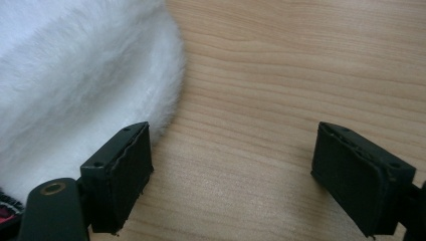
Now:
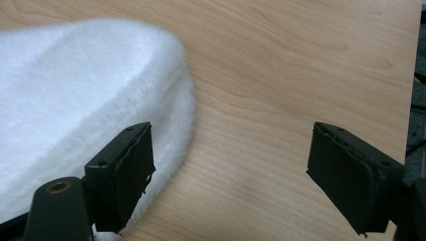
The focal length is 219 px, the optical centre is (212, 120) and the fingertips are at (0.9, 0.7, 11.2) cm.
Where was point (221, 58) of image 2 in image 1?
[209, 8]
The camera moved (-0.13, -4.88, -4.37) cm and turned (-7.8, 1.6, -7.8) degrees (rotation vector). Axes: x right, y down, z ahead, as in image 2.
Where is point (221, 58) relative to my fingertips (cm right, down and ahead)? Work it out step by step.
In image 1: (209, 8)
Lens distortion: small
With the camera's turn undone = (209, 8) rotated by (7.8, -1.6, 7.8) degrees = (221, -32)
Shift in y = -32 - 58 = -90 px
Pixels from centre = -32 - 120 = -152 px
Depth = (focal length * move down - pixels from centre * move ahead) / shift = (219 * (-4.88) - (-152) * (-4.37)) / (-90) = (-1068.72 - 664.24) / (-90) = -1732.96 / (-90) = 19.3 cm
Right of the camera = (x - centre x) * depth / focal length = (221 - 212) * 19.3 / 219 = 0.8 cm
Down from the camera = (y - centre y) * depth / focal length = (58 - 120) * 19.3 / 219 = -5.5 cm
From the fingertips = (right, down, depth) - fingertips = (0.8, -5.5, 19.3) - (0.9, 0.7, 11.2) = (-0.1, -6.2, 8.1) cm
Between the fingers? no
